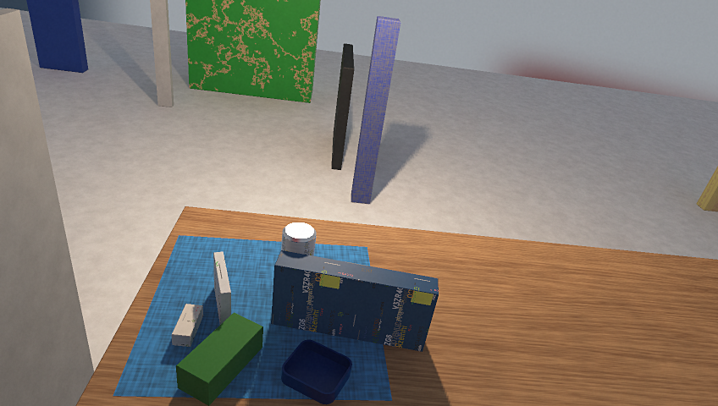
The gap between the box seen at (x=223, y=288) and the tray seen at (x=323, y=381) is 0.112 meters.
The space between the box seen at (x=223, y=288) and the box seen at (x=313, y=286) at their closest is 0.061 meters.
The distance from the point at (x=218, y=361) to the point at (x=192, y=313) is 0.124 meters.
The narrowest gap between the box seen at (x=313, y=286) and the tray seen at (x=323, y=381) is 0.036 meters.
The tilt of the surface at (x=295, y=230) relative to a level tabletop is 0°.
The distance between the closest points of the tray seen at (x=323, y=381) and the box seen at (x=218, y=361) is 0.051 meters.
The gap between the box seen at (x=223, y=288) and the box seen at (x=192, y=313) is 0.022 meters.
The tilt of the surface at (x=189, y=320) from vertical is 90°.
